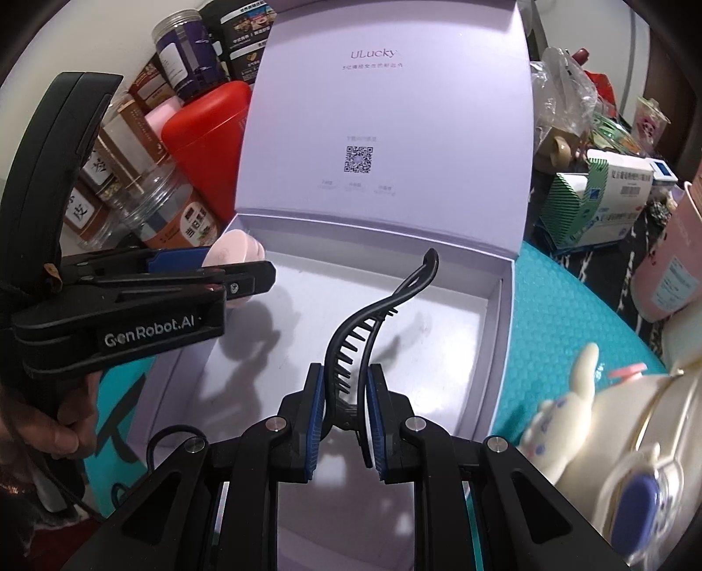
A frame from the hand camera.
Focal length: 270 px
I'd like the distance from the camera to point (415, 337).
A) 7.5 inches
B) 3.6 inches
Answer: A
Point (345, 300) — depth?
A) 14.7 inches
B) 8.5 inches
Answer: B
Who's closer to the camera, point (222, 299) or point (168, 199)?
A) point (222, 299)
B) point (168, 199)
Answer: A
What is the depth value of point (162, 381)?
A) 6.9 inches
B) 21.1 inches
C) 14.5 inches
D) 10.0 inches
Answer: A
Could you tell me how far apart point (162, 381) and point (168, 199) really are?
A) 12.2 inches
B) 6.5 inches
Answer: B
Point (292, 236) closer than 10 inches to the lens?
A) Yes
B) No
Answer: A
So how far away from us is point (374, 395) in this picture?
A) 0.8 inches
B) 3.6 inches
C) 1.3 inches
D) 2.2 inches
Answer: B
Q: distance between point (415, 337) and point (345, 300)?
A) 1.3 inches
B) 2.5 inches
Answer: B
